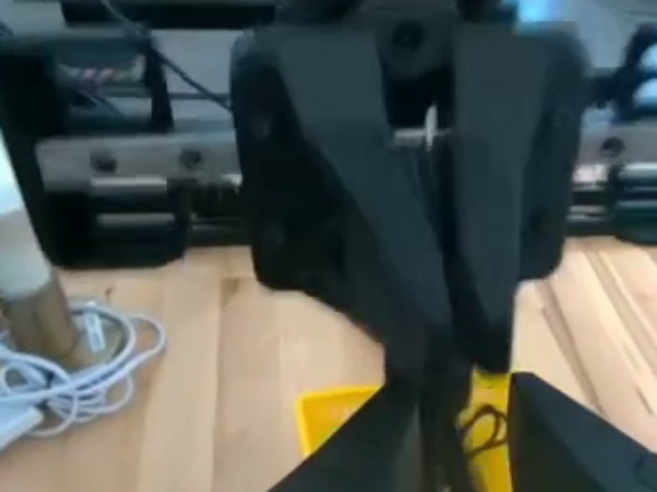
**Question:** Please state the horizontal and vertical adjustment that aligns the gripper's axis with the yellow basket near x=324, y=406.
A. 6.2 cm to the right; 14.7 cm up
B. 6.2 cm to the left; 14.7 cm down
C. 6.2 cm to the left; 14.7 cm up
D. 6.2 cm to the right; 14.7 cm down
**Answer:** B

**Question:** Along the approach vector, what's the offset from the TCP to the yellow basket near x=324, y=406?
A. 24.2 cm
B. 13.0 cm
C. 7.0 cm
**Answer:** A

